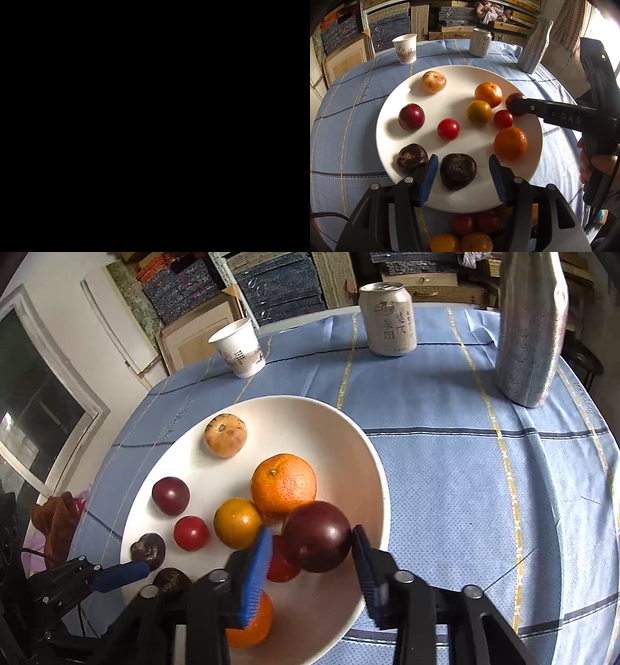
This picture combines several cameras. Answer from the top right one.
**Question:** Tell me the distance from the viewpoint to the white plate at (461, 201).
**Answer:** approximately 11.3 centimetres

**Question:** Does the paper cup at (405, 48) lie farther from the camera than the dark shrivelled fruit at (458, 171)?
**Answer:** yes

**Question:** What depth does the camera see the drink can at (480, 44) at?
**Answer:** approximately 29.3 centimetres

**Question:** Camera distance of the silver bottle at (535, 44)?
**Answer:** approximately 24.1 centimetres

**Question:** How much depth separates the spot at (511, 178) from the spot at (442, 131)?
**Answer:** approximately 6.9 centimetres

**Question:** Tell me if the spot at (464, 141) is nearer to the camera than 30 centimetres.
**Answer:** yes

**Question:** Need depth of the spot at (428, 174) from the camera.
**Answer:** approximately 8.8 centimetres

